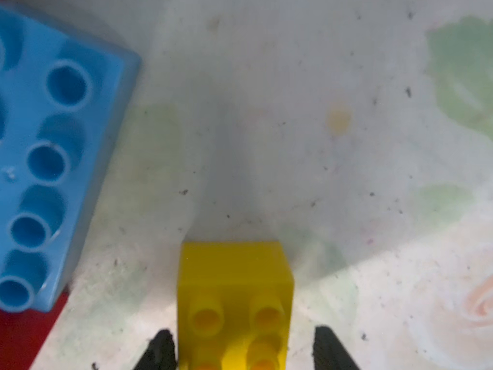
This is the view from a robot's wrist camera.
In a swap of the yellow lego brick at (233, 362) and the blue brick at (36, 91), is the yellow lego brick at (233, 362)'s trip across the image toward the right or left?
left
Were this image turned on its side counterclockwise, would the blue brick at (36, 91) be shown below or above the yellow lego brick at (233, 362)?
below
If you index the photo as a matrix with rows counted from the top, does the yellow lego brick at (233, 362) sit in an earlier row than the blue brick at (36, 91)?
no
